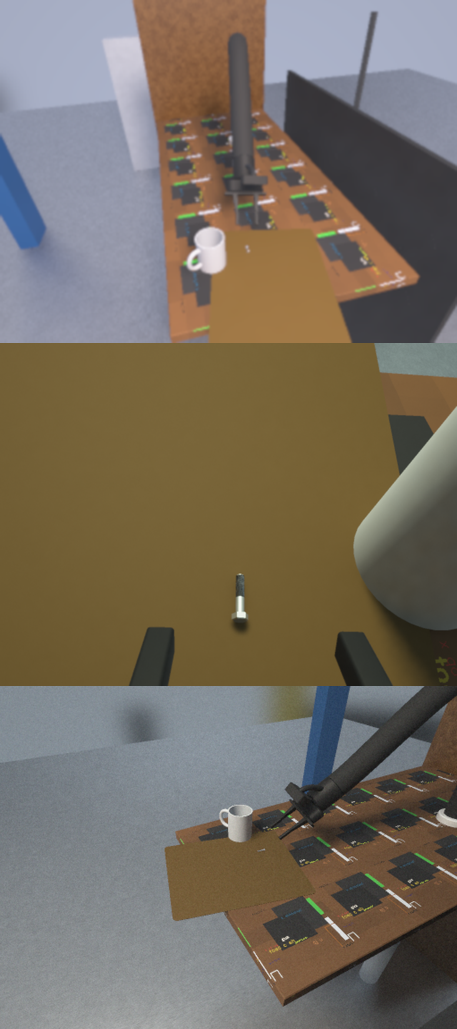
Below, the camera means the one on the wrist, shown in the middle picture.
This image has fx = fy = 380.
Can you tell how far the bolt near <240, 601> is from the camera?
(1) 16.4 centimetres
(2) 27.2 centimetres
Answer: (1) 16.4 centimetres
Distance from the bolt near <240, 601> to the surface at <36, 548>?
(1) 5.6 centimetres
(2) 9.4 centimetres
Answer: (2) 9.4 centimetres
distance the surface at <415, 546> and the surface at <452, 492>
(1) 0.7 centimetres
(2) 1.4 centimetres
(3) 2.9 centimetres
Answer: (3) 2.9 centimetres
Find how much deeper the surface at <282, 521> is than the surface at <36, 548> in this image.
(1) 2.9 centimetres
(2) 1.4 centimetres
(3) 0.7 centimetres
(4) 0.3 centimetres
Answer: (1) 2.9 centimetres
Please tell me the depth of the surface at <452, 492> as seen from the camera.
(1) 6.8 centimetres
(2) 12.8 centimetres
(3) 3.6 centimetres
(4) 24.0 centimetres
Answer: (2) 12.8 centimetres
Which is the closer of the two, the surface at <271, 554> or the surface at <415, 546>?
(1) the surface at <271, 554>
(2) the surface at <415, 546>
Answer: (2) the surface at <415, 546>
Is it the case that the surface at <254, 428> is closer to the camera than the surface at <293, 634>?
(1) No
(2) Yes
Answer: (1) No
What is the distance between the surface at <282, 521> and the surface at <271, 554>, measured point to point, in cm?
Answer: 2.2 centimetres.
